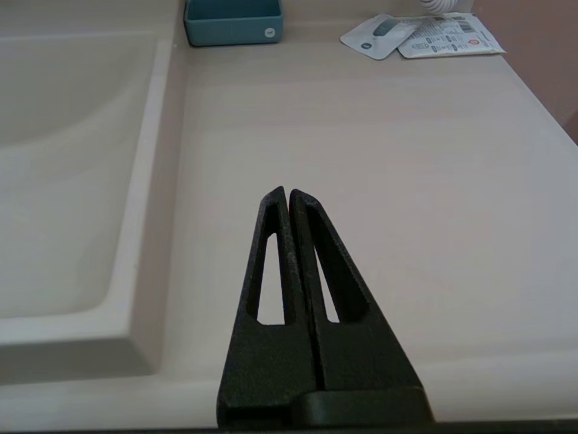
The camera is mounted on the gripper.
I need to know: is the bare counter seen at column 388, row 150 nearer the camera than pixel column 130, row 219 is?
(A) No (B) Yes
A
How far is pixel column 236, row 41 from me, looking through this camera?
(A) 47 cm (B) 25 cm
A
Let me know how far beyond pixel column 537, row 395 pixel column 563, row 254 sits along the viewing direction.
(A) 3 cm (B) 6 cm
B
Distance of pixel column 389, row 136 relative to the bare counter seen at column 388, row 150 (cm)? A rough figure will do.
2 cm
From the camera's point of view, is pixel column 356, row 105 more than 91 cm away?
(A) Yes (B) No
B
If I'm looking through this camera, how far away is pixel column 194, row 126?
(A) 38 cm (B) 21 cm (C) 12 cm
A
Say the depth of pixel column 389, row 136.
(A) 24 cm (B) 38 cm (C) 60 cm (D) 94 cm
B
